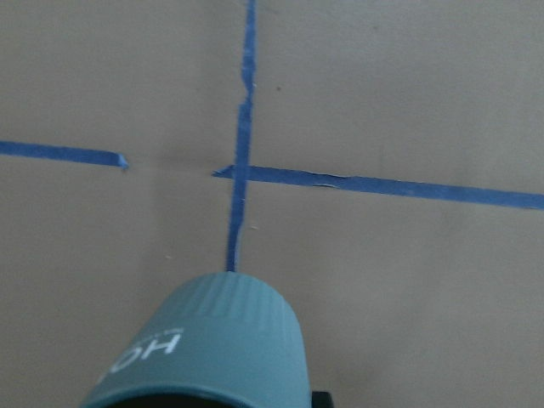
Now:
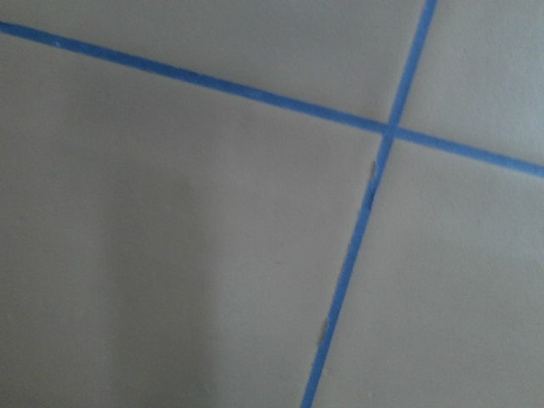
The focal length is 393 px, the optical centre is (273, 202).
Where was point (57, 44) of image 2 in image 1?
[416, 195]
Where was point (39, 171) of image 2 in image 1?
[405, 348]
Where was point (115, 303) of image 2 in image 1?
out of view
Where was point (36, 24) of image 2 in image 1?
[388, 175]
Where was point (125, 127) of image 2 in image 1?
[509, 282]
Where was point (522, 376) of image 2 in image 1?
out of view
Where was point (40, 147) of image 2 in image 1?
[404, 319]
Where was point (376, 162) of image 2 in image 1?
out of view
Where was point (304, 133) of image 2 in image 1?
out of view
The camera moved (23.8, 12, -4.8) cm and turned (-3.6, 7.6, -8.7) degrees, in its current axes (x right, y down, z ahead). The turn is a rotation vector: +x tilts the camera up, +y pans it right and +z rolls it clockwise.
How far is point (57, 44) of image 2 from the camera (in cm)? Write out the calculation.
Same point in image 1: (416, 195)
Lens distortion: small
Corrected for the turn = (416, 195) rotated by (3.6, -7.6, 8.7) degrees = (361, 188)
Disparity in x = 361 - 57 = 304 px
Pixels from centre = 361 - 273 = 88 px
Depth = (focal length × move right - pixels from centre × move ahead) / disparity = (393 × 23.8 - 88 × (-4.8)) / 304 = (9353.4 - (-422.4)) / 304 = 9775.8 / 304 = 32.2 cm
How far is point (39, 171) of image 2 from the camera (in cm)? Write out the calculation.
Same point in image 1: (405, 348)
Lens distortion: small
Corrected for the turn = (405, 348) rotated by (3.6, -7.6, 8.7) degrees = (327, 330)
Disparity in x = 327 - 39 = 288 px
Pixels from centre = 327 - 273 = 54 px
Depth = (focal length × move right - pixels from centre × move ahead) / disparity = (393 × 23.8 - 54 × (-4.8)) / 288 = (9353.4 - (-259.2)) / 288 = 9612.6 / 288 = 33.4 cm
